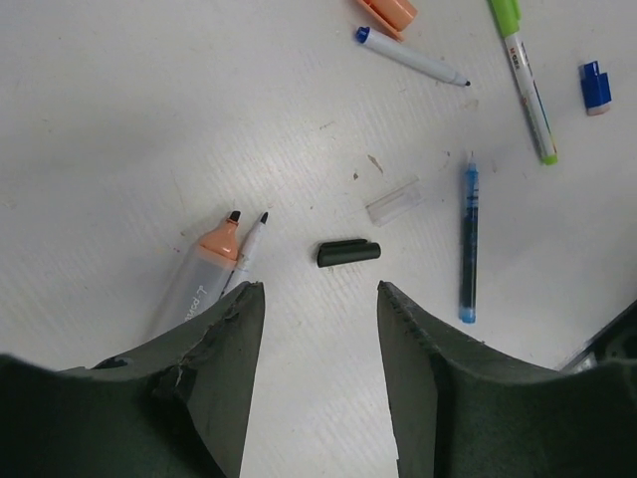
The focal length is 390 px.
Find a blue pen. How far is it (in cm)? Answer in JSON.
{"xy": [470, 223], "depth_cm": 27.6}
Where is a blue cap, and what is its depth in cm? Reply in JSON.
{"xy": [595, 87], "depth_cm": 29.6}
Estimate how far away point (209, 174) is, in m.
0.219
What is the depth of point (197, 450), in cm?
7.5
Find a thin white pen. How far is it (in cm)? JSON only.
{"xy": [368, 37], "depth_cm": 23.1}
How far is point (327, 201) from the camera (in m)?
0.245
